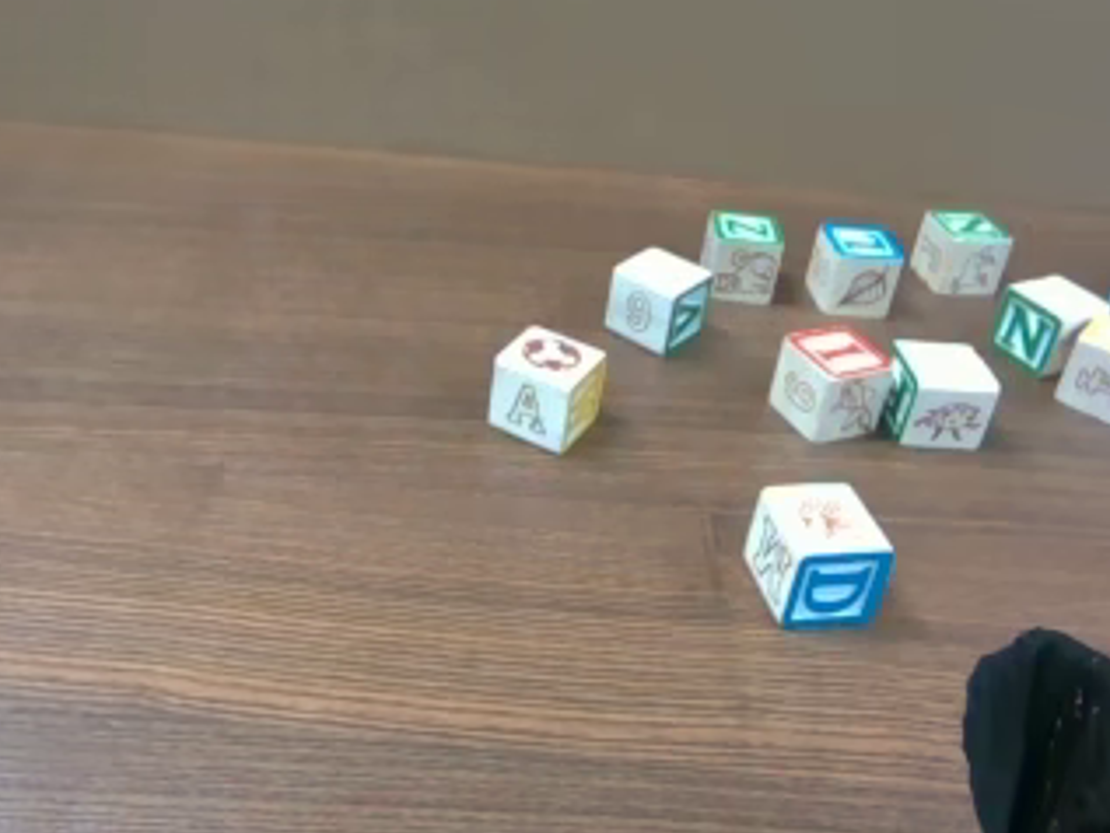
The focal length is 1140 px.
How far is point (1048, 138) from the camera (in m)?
0.609
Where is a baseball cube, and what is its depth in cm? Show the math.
Location: (835, 369)
Endpoints: (817, 440), (844, 332)
Span in the image = √((844 − 817)² + (440 − 332)²) = 111 px
True span ≈ 4.2 cm
Distance = focal length × true span / span in the image = 1140 × 4.2 / 111 = 43.1 cm
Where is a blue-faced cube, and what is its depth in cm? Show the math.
Location: (856, 264)
Endpoints: (807, 271), (898, 271)
Span in the image = 898 − 807 = 91 px
True span ≈ 3.8 cm
Distance = focal length × true span / span in the image = 1140 × 3.8 / 91 = 47.6 cm
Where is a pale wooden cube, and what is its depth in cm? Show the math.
Location: (544, 397)
Endpoints: (525, 440), (566, 336)
Span in the image = √((566 − 525)² + (440 − 336)²) = 112 px
True span ≈ 4.0 cm
Distance = focal length × true span / span in the image = 1140 × 4.0 / 112 = 40.7 cm
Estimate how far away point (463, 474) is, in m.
0.388
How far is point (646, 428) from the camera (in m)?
0.418
